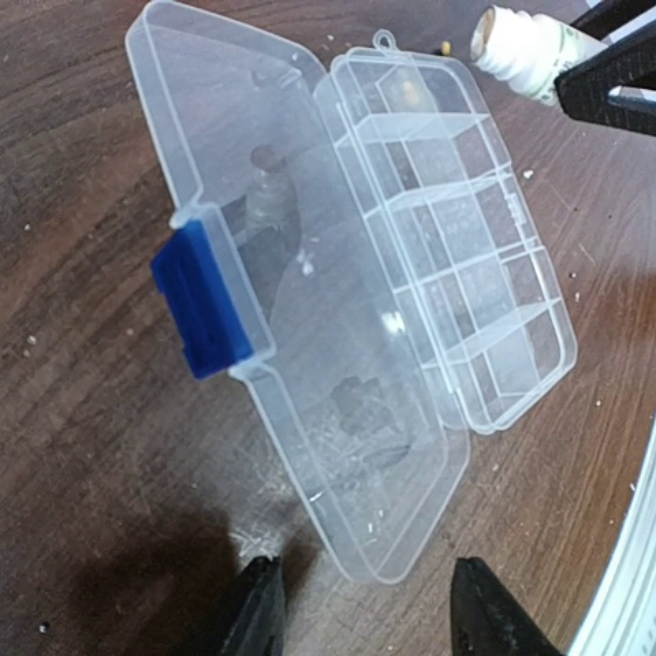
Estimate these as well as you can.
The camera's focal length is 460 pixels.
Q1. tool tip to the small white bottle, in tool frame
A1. 48 mm to the right, 121 mm up and 80 mm forward.

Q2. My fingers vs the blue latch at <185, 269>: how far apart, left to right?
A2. Estimate: 31 mm to the left.

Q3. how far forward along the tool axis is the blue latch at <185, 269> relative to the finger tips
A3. Around 7 mm to go.

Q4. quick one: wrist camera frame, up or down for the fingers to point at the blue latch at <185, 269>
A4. Needs to go up.

